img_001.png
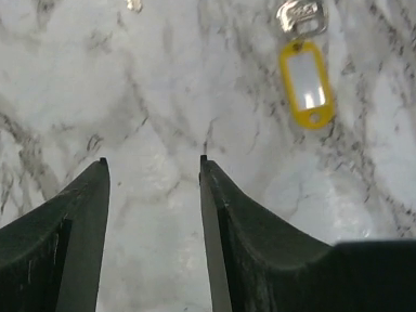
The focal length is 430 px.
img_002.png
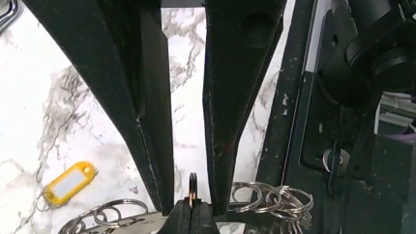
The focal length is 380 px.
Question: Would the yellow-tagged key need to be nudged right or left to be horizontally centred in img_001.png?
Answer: Left

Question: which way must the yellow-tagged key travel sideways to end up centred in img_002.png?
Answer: Right

